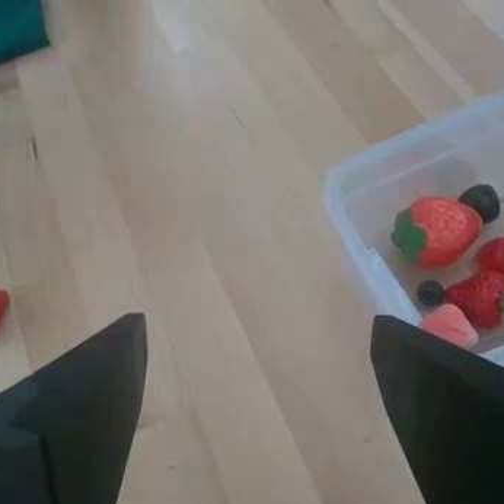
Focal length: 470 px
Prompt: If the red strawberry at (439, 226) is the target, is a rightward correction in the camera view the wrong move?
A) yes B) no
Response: B

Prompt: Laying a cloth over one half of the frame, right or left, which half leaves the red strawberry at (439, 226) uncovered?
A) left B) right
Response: A

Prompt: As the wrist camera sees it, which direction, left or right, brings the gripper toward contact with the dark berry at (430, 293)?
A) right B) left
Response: A

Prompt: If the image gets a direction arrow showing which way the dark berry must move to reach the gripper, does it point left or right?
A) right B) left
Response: B

